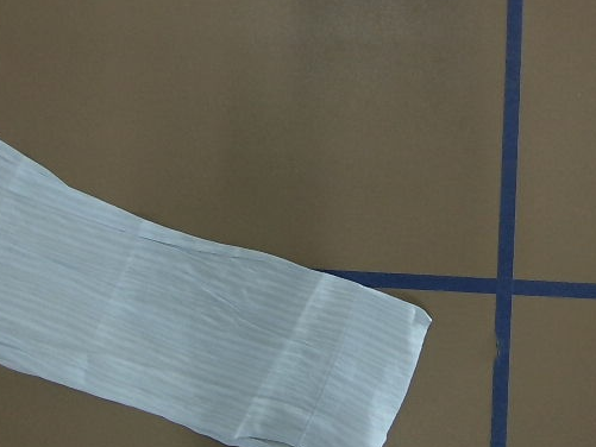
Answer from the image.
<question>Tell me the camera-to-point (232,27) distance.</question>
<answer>Approximately 37.3 centimeters</answer>
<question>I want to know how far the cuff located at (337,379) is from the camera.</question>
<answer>Approximately 35.1 centimeters</answer>
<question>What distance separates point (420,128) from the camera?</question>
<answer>Approximately 35.7 centimeters</answer>
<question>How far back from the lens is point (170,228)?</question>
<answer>Approximately 36.9 centimeters</answer>
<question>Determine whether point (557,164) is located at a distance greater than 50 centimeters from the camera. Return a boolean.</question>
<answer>False</answer>
